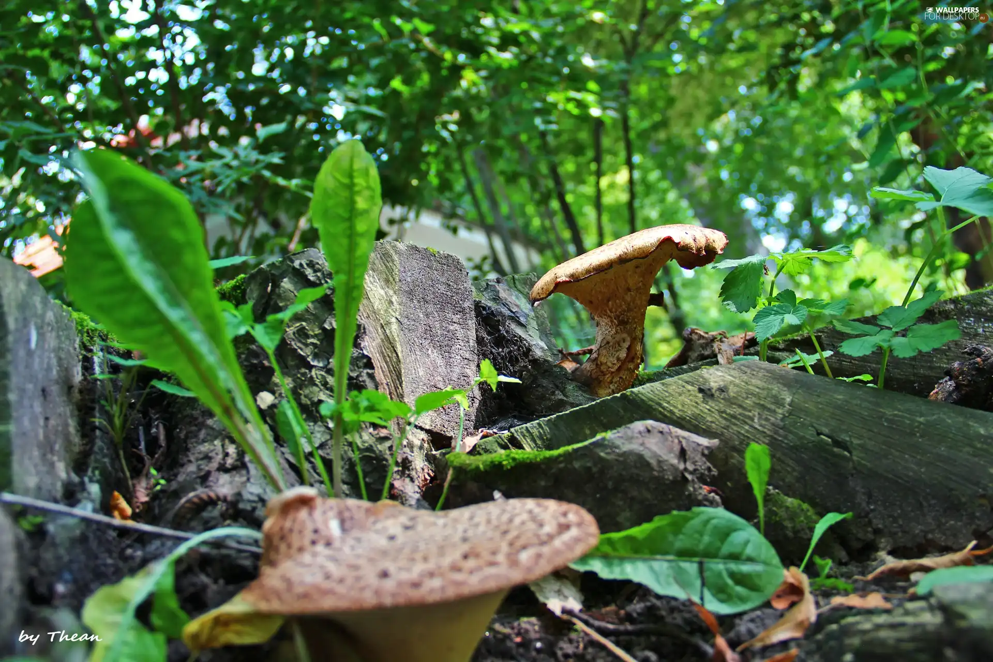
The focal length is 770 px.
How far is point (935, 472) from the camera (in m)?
0.34
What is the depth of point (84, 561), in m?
0.28
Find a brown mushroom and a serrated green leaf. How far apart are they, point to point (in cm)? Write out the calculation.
Brown mushroom: pixel (625, 293), depth ≈ 48.6 cm
Serrated green leaf: pixel (347, 239), depth ≈ 31.4 cm
Offset across the image ≈ 14.3 cm
Depth offset = 48.6 − 31.4 = 17.2 cm
Straight-line distance = √(offset across the image² + depth offset²) = √(14.3² + 17.2²) = 22.4 cm
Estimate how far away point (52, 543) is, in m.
0.27
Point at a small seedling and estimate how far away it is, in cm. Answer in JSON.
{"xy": [785, 301], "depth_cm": 42.1}
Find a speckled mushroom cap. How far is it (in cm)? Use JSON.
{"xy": [408, 551], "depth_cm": 24.4}
